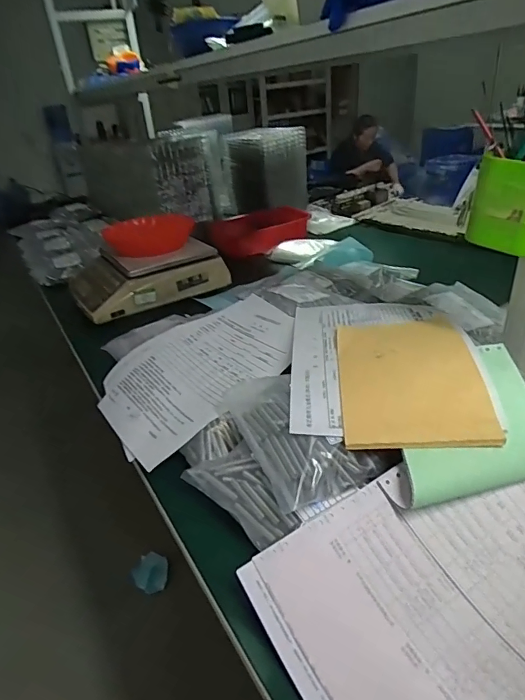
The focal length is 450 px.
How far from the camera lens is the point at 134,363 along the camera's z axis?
2.304ft

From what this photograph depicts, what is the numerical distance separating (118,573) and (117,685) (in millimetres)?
387

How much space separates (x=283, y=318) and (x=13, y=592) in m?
1.231

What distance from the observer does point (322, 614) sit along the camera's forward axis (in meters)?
0.447

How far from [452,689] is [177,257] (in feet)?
3.040

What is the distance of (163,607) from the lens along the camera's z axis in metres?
1.512

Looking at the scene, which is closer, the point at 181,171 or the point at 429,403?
the point at 429,403

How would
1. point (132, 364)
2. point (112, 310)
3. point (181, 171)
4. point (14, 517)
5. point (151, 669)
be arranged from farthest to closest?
point (151, 669) > point (181, 171) > point (14, 517) > point (112, 310) > point (132, 364)

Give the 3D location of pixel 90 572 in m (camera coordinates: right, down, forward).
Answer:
(-0.543, 0.703, 1.424)

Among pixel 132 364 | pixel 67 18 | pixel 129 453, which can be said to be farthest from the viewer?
pixel 67 18

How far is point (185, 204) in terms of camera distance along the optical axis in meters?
1.425

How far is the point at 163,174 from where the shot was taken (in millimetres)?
1348

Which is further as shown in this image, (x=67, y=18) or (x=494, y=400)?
(x=67, y=18)

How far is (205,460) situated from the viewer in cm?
51.3

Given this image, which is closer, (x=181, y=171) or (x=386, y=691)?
(x=386, y=691)

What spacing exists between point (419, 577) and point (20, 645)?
1.441 metres

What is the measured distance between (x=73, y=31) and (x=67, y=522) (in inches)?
89.90

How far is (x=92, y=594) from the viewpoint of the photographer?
1442mm

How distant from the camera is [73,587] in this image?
140.5cm

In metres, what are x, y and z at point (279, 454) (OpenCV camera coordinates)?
(0.017, 0.105, 0.455)

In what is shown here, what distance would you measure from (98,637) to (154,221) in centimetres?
132.9

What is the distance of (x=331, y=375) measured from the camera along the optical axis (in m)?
0.516

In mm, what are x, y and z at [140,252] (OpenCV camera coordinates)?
(-324, -258, 1193)
